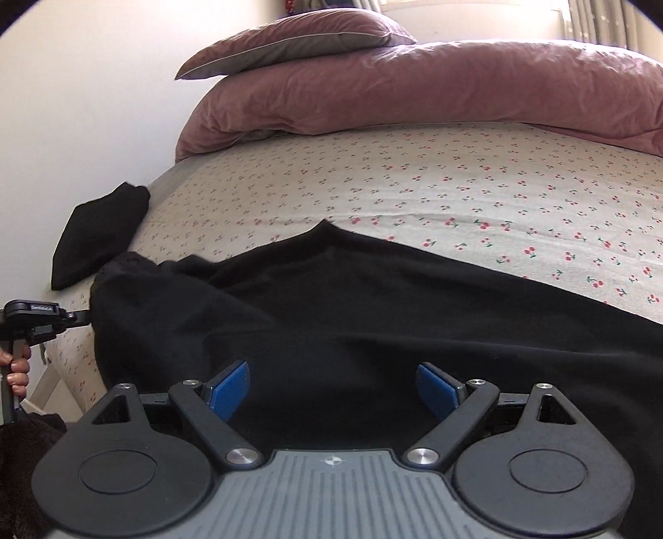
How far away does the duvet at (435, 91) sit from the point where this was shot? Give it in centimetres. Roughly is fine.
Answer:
Around 48 cm.
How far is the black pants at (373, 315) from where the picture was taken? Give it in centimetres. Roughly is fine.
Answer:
Around 26 cm.
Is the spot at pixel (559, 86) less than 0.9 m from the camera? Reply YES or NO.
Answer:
YES.
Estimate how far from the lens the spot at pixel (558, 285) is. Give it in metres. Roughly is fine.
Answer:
Around 0.23 m.
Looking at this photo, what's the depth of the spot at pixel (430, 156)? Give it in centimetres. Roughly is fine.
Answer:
Around 45 cm.
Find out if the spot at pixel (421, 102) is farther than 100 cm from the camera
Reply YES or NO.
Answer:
NO.
